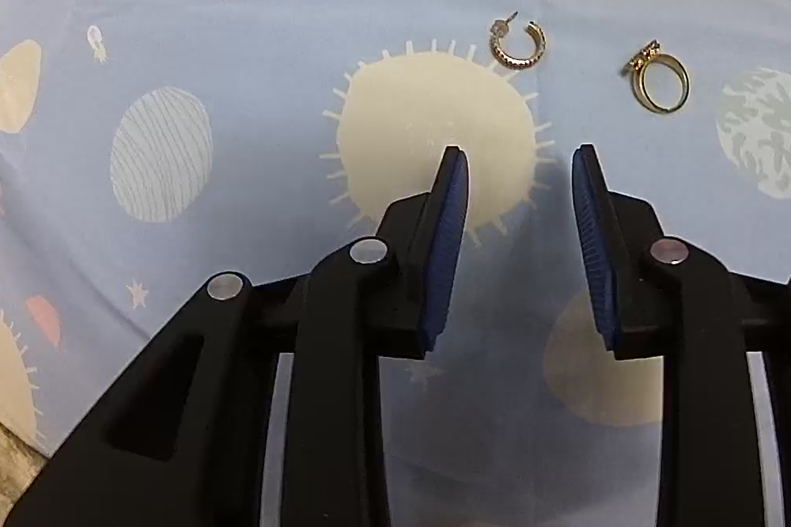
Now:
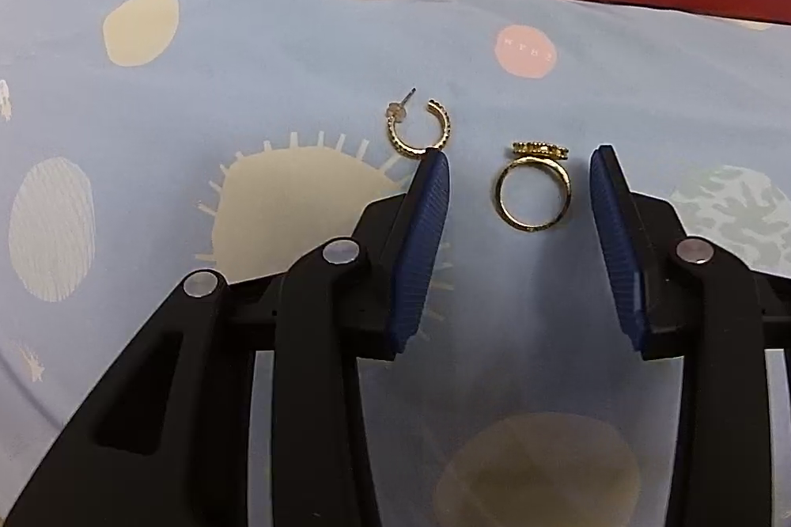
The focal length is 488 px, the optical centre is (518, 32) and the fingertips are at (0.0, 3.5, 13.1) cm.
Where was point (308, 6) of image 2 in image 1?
out of view
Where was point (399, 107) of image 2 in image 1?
[504, 23]
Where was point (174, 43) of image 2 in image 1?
out of view
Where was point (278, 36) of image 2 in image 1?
out of view
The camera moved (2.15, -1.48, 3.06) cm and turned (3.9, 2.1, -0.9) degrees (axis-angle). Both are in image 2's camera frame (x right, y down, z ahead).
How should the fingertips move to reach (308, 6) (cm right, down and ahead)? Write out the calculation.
Match in image 1: out of view, so can't triangulate
Depth by eye ≈ 15.1 cm
Right of the camera ≈ -6.9 cm
Down from the camera ≈ -0.9 cm
From the fingertips = (right, down, depth) - fingertips = (-6.9, -0.9, 15.1) - (0.0, 3.5, 13.1) = (-6.9, -4.4, 2.0) cm
Between the fingers? no
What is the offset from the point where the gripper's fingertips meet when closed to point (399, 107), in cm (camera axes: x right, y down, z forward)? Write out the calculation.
Match in image 1: (504, 23)
Lens distortion: small
With the camera's turn undone = (504, 23) rotated by (-3.9, -2.1, 0.9) degrees = (486, 56)
Disparity in x = 486 - 399 = 87 px
Pixels from centre = 486 - 518 = -32 px
Depth = (focal length · move right - pixels from centre · move ahead) / disparity = (488 · 2.15 - (-32) · 3.06) / 87 = (1049.2 - (-97.92)) / 87 = 1147.12 / 87 = 13.2 cm
Right of the camera = (x - centre x) · depth / focal length = (399 - 518) · 13.2 / 488 = -3.2 cm
Down from the camera = (y - centre y) · depth / focal length = (107 - 32) · 13.2 / 488 = 2.0 cm
From the fingertips = (right, down, depth) - fingertips = (-3.2, 2.0, 13.2) - (0.0, 3.5, 13.1) = (-3.2, -1.5, 0.1) cm
Between the fingers? maybe
